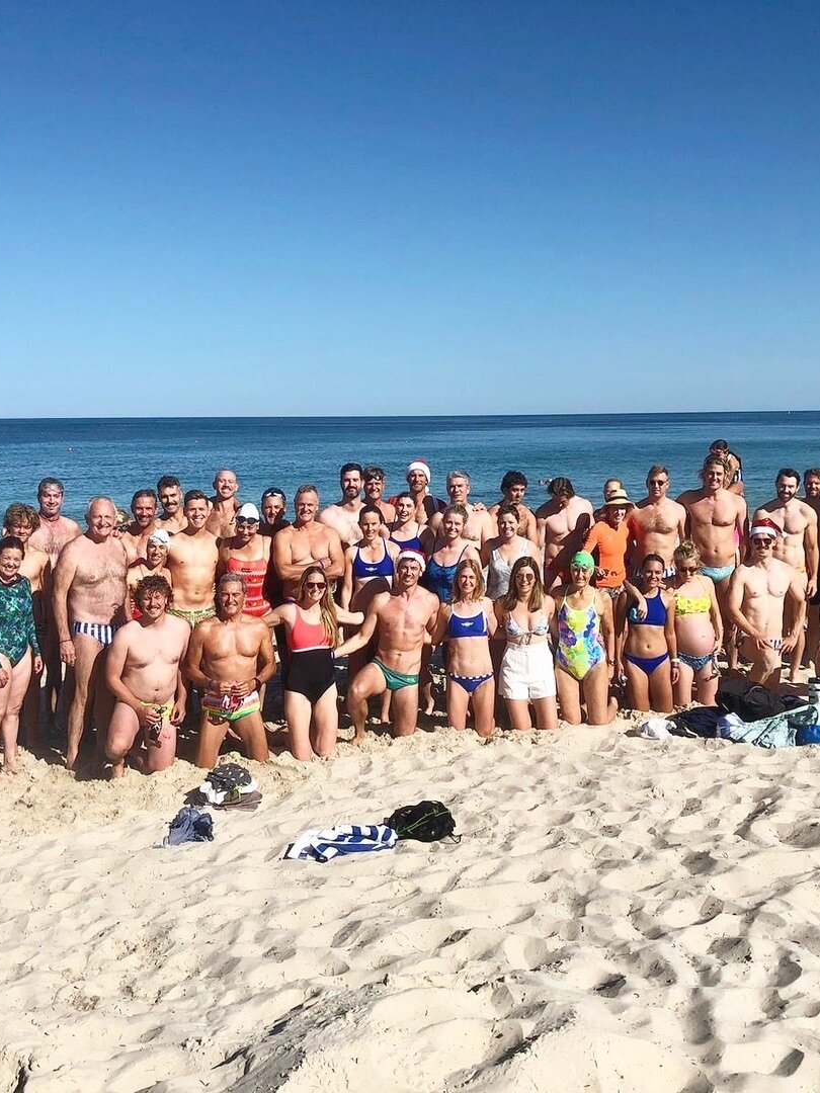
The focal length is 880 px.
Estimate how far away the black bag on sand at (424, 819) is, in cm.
489.8
